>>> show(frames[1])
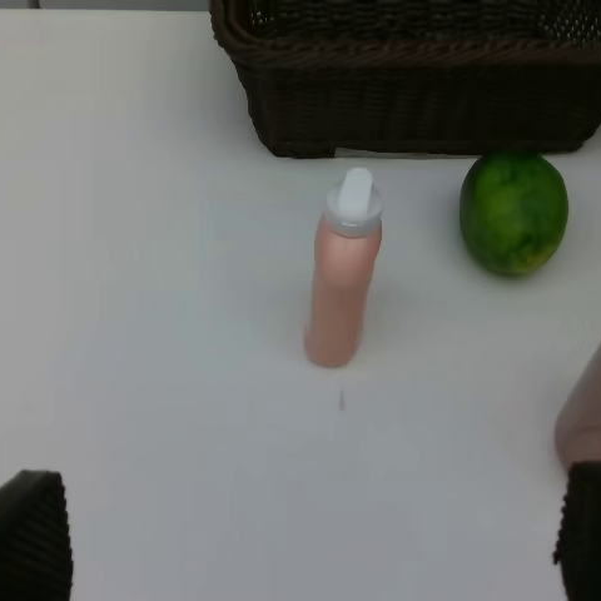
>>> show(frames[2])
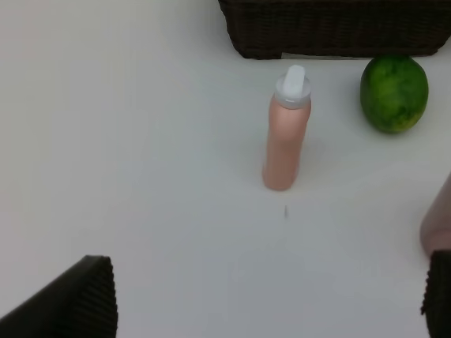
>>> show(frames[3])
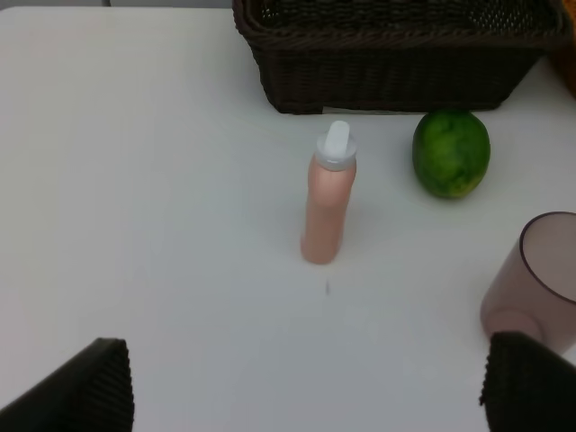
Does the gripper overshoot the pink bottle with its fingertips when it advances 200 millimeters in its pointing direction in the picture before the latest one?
no
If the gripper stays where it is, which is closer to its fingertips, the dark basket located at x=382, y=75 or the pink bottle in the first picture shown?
the pink bottle
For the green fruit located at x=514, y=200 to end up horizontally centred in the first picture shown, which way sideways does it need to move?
left
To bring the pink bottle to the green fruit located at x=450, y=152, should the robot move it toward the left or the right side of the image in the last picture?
right
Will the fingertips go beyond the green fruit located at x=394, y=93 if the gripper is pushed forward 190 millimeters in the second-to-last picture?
no
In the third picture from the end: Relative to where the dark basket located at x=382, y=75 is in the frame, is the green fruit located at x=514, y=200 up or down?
down
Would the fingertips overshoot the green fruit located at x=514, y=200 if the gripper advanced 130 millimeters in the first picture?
no
